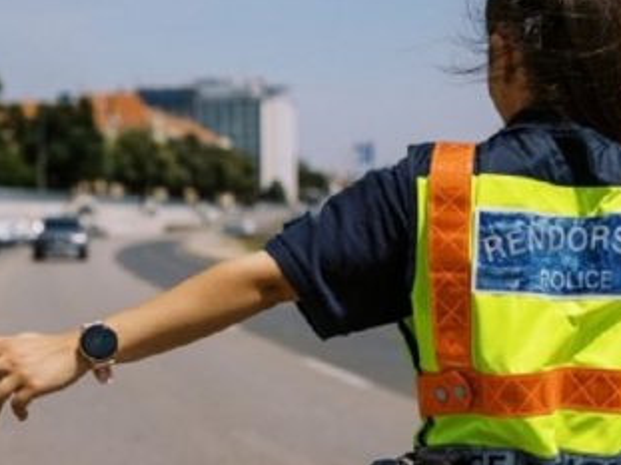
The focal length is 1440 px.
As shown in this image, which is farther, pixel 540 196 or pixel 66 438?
pixel 66 438

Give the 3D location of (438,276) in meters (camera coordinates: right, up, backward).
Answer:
(0.18, -0.06, -2.05)

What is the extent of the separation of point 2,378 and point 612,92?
1013mm

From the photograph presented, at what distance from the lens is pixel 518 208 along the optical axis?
6.74 feet

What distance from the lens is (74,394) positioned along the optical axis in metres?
13.1

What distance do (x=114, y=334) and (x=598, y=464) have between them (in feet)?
2.38

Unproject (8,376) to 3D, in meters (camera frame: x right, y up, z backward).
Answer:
(-0.44, -0.21, -2.13)

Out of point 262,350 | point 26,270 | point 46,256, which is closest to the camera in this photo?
point 262,350

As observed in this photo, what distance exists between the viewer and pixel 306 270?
208 centimetres

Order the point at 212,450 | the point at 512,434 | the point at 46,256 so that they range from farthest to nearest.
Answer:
the point at 46,256 → the point at 212,450 → the point at 512,434

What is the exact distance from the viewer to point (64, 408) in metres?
12.0

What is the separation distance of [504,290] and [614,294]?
0.55ft

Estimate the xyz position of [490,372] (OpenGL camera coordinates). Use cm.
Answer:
(25, -20, -202)

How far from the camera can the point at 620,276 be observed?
2.09m

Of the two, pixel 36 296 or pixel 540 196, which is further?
pixel 36 296

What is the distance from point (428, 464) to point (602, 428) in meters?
0.25

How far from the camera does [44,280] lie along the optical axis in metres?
36.3

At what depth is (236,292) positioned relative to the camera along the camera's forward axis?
2120 mm

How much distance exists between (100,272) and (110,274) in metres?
1.37

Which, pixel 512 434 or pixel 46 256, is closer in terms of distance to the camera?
pixel 512 434

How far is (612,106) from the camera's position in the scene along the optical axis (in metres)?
2.21

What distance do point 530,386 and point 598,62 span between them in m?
0.52

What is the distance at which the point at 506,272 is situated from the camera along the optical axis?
2038 millimetres
